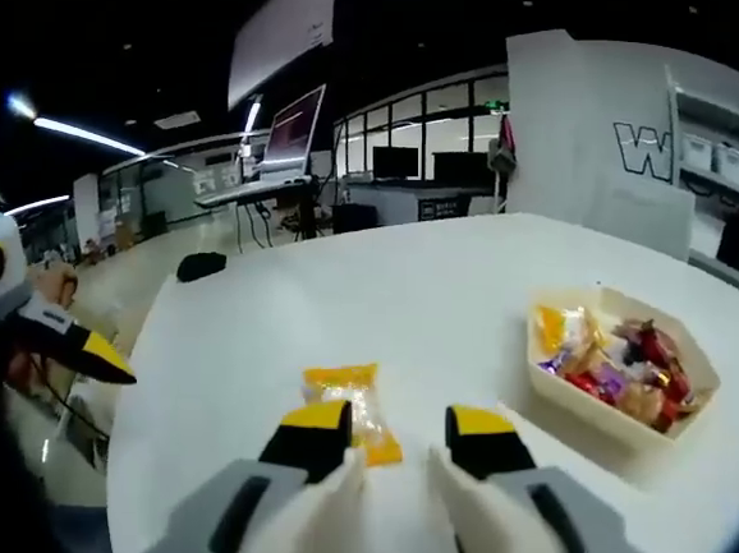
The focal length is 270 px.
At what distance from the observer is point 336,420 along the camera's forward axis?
0.085 metres

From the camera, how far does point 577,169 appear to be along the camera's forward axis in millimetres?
1652

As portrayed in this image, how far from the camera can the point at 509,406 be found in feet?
0.471

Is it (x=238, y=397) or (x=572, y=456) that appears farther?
(x=238, y=397)

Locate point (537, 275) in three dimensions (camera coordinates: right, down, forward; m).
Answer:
(0.250, -0.003, 0.345)

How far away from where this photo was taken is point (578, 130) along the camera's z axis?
59.95 inches

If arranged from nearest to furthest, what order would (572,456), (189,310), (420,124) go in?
1. (572,456)
2. (189,310)
3. (420,124)

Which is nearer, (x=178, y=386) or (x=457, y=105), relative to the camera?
(x=178, y=386)

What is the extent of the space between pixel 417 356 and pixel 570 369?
119 mm

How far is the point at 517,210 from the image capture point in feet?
7.342

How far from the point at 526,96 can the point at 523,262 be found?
8.099 ft

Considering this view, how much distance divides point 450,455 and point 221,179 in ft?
23.074

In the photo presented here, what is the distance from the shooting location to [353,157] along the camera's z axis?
5.479 meters

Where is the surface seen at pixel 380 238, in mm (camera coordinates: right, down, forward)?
(22, -79, 551)

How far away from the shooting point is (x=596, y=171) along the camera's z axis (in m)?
1.525

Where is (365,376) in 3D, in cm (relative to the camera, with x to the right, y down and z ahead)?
(-0.4, 6.9, 17.8)

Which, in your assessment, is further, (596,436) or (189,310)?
(189,310)

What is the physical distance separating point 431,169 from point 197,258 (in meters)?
4.058

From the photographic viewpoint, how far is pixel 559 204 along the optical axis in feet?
6.140

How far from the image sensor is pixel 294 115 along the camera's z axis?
642mm

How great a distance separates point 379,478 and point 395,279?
26.4 centimetres

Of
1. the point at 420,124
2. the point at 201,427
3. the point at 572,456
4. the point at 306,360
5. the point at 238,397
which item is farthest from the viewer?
the point at 420,124

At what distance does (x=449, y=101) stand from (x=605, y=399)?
4212 millimetres
